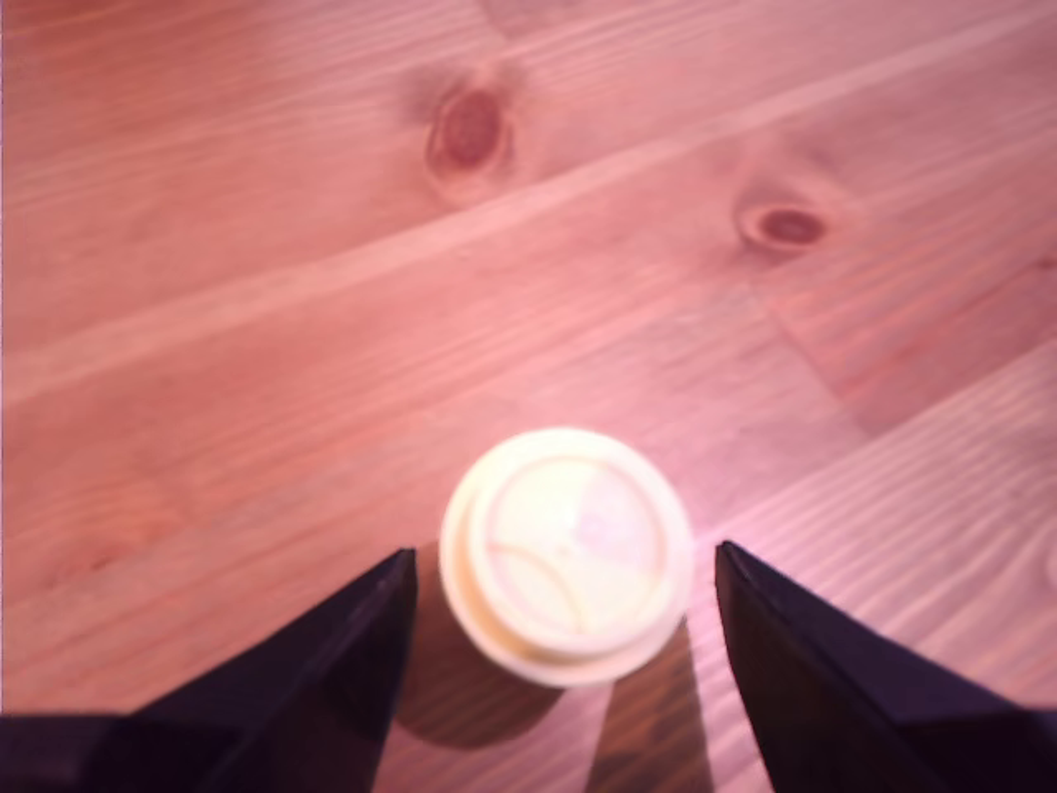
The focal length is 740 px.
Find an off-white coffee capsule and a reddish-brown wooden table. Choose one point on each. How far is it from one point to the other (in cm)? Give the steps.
Off-white coffee capsule: pixel (565, 554), depth ≈ 10.4 cm
Reddish-brown wooden table: pixel (250, 248), depth ≈ 16.8 cm
Offset across the image ≈ 8.8 cm
Depth offset = 16.8 − 10.4 = 6.4 cm
Distance = √(offset across the image² + depth offset²) = √(8.8² + 6.4²) = 10.9 cm
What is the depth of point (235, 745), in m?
0.07
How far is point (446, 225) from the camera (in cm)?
17.7
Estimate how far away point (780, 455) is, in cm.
16.1
